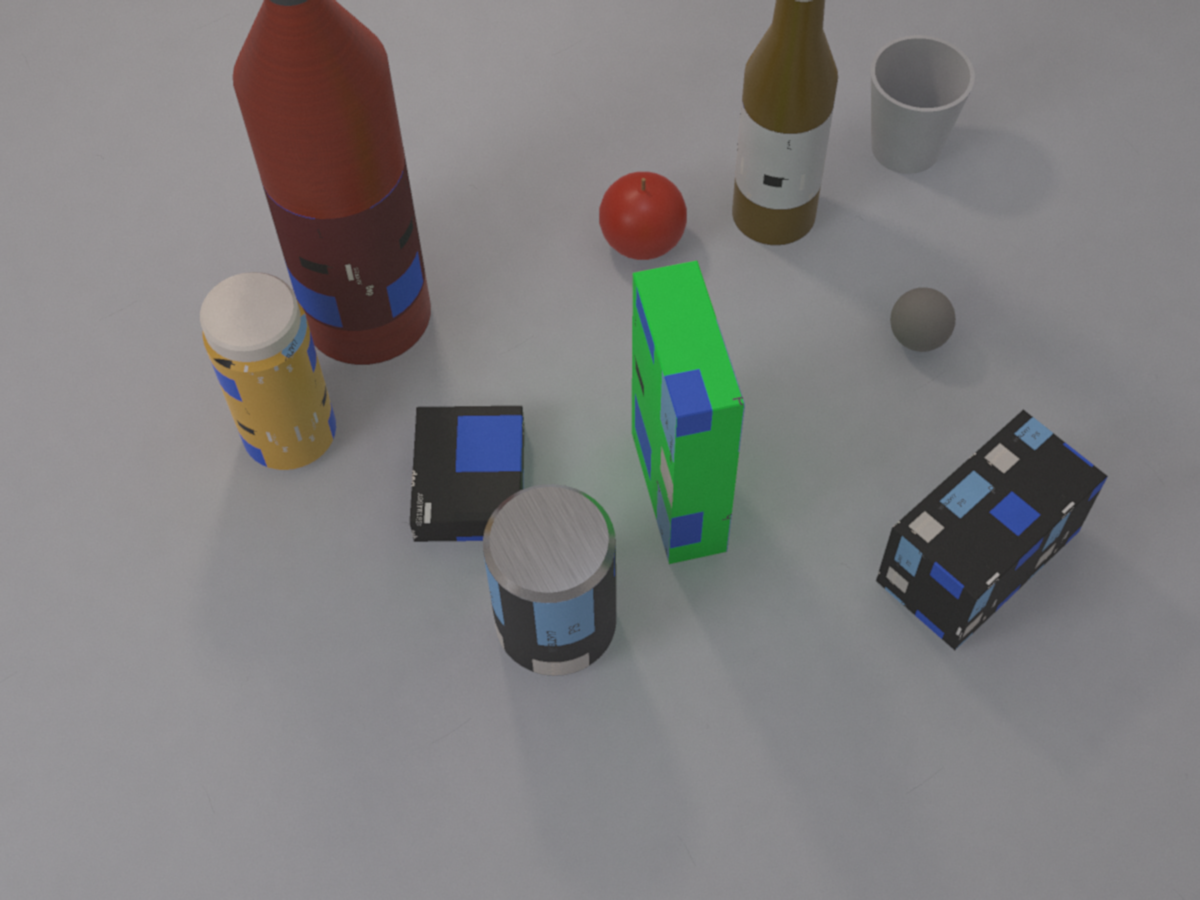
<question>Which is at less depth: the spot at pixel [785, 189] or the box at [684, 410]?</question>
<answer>box at [684, 410]</answer>
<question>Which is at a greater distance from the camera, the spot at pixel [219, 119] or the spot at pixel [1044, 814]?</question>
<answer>spot at pixel [219, 119]</answer>
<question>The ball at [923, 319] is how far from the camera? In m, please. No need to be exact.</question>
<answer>1.05</answer>
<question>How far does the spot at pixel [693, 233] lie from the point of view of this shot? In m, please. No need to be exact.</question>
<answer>1.14</answer>
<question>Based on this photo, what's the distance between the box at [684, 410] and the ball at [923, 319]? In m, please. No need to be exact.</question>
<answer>0.26</answer>
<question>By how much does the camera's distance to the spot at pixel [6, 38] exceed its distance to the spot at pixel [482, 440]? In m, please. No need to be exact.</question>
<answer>0.22</answer>
